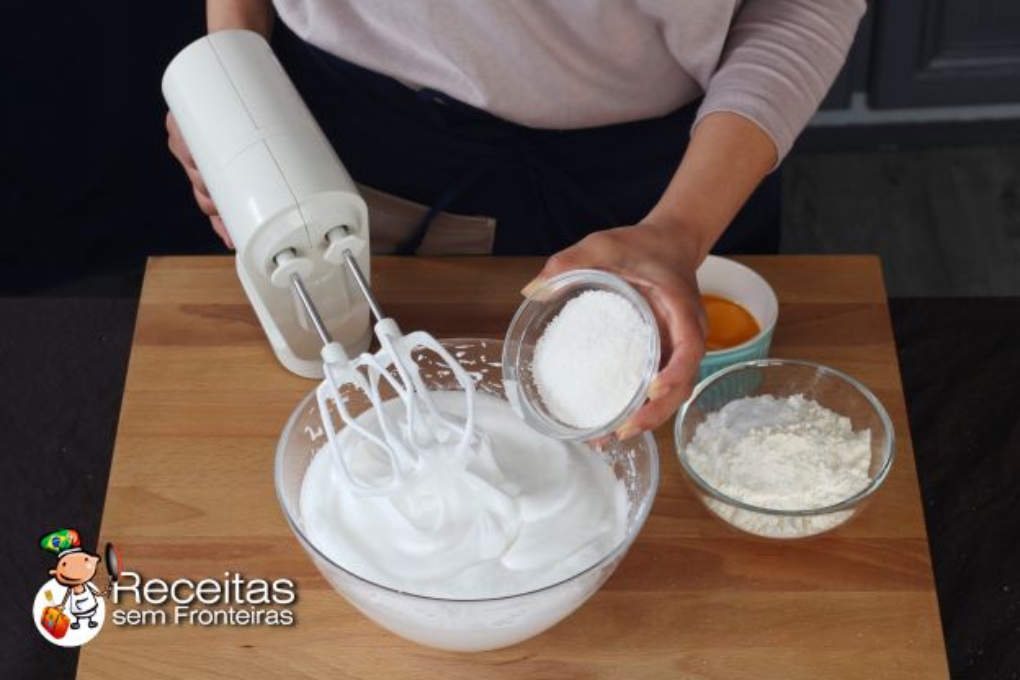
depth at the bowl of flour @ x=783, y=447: 124.3 centimeters
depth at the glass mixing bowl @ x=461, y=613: 110.6 centimeters
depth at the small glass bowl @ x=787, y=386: 130.4 centimeters
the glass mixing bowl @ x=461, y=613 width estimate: 20.2 centimeters
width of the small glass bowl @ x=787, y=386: 14.3 centimeters
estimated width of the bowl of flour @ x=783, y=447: 13.8 centimeters
